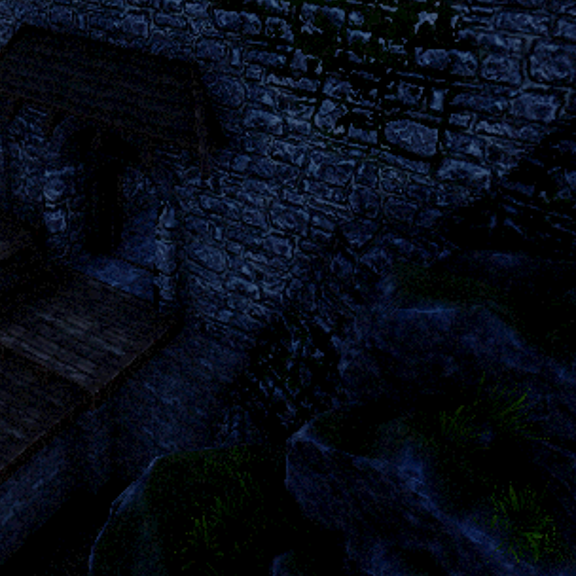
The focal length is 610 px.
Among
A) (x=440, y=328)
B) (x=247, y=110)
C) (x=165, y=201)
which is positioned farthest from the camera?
(x=165, y=201)

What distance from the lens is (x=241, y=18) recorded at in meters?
9.84

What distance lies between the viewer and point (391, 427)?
8.26 meters

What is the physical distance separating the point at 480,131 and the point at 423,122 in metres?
0.84

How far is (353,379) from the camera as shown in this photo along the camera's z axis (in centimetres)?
934

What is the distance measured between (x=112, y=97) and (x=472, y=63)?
21.1ft

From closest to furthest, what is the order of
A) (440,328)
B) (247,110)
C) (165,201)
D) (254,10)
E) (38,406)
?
(440,328) < (254,10) < (247,110) < (165,201) < (38,406)

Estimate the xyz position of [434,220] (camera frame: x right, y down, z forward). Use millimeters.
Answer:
(2358, -1148, 10139)

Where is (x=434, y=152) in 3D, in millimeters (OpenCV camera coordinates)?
(2267, -2163, 9616)

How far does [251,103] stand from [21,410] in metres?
8.62

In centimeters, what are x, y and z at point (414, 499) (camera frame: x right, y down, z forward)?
(148, 251, 784)

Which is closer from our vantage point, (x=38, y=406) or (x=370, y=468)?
(x=370, y=468)

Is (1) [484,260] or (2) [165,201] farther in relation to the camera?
(2) [165,201]

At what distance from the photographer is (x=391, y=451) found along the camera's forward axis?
8.08m

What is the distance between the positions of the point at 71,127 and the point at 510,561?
35.4ft

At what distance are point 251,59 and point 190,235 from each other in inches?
155

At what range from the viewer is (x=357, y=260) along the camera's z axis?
34.8ft

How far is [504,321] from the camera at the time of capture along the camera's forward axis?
7964mm

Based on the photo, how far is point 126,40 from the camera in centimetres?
1095

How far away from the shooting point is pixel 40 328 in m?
12.4

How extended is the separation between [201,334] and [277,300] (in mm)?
2291

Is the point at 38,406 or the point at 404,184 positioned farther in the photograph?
the point at 38,406

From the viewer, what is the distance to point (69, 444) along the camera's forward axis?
15536 millimetres
